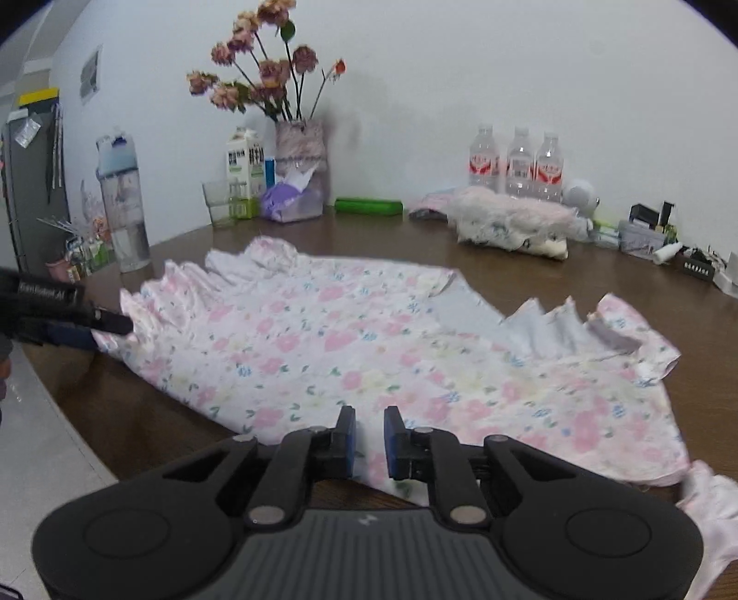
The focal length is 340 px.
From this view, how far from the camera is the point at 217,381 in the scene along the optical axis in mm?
227

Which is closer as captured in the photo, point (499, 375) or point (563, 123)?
point (499, 375)

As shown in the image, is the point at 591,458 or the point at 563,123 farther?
the point at 563,123

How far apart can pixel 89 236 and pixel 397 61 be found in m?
1.97

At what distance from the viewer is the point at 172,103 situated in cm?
99.8

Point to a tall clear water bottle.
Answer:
[122, 208]

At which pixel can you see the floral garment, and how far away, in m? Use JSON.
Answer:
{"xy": [369, 356], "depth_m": 0.260}

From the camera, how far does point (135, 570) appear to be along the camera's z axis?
0.04 meters

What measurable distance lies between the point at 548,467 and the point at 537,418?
0.455ft

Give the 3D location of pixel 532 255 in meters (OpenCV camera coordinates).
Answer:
(0.256, -0.119, 0.490)

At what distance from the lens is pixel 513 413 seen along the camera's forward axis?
19.8 centimetres

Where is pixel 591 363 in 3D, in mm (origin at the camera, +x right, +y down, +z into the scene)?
(180, 26, 237)

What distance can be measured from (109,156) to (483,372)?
1.979ft

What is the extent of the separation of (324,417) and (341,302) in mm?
164

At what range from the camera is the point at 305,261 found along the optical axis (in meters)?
0.44

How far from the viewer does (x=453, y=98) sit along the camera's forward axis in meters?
0.65

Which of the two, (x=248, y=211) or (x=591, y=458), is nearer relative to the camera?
(x=591, y=458)

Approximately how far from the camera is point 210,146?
1015 millimetres

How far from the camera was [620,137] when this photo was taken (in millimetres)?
518
